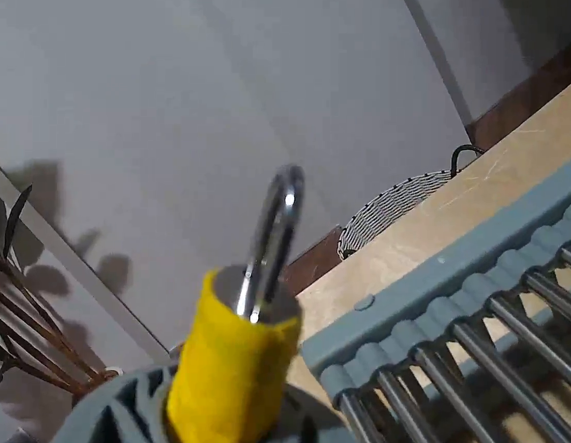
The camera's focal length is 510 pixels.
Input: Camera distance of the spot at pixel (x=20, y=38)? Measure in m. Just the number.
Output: 1.34
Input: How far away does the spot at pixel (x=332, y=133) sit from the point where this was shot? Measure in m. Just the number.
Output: 1.55
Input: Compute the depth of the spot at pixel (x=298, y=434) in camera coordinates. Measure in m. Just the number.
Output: 0.09
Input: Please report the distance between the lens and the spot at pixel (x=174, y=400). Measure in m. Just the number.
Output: 0.09
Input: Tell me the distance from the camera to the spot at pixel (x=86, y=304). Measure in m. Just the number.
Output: 1.45
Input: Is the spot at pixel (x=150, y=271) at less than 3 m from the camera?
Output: yep
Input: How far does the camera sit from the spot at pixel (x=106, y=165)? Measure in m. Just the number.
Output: 1.54
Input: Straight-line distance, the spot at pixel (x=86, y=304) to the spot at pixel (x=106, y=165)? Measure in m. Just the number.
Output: 0.44
